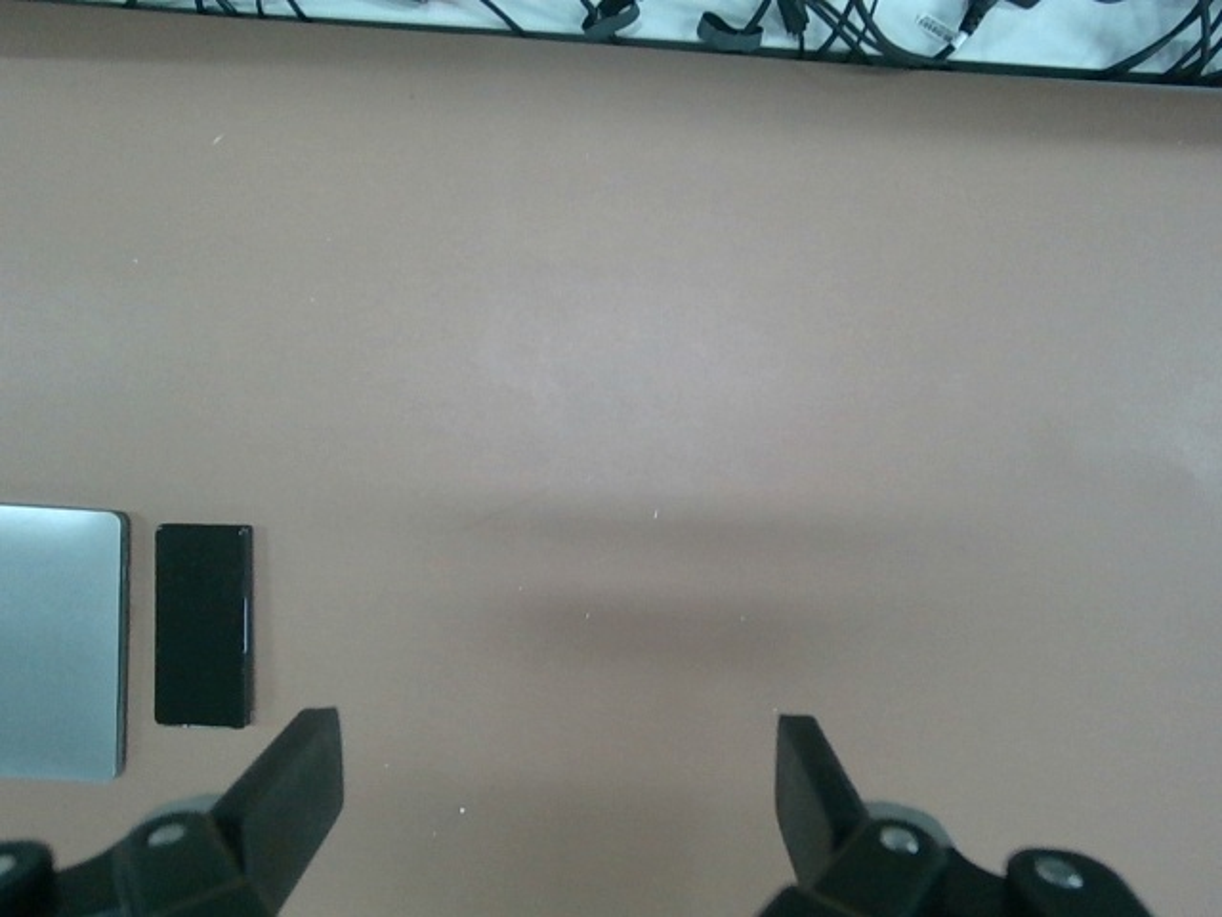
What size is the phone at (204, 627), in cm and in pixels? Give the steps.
Actual span ≈ 15.5 cm
Opposite edges: (204, 526), (204, 725)
Span in the image = 725 - 526 = 199 px
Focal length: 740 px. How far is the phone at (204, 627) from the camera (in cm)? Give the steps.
Depth = focal length · actual span / span in the image = 740 · 15.5 / 199 = 57.6 cm
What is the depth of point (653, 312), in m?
0.557
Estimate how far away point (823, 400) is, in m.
0.558
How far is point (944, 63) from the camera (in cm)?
54.2
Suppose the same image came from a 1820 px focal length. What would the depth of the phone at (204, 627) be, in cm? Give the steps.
Depth = focal length · actual span / span in the image = 1820 · 15.5 / 199 = 141.8 cm
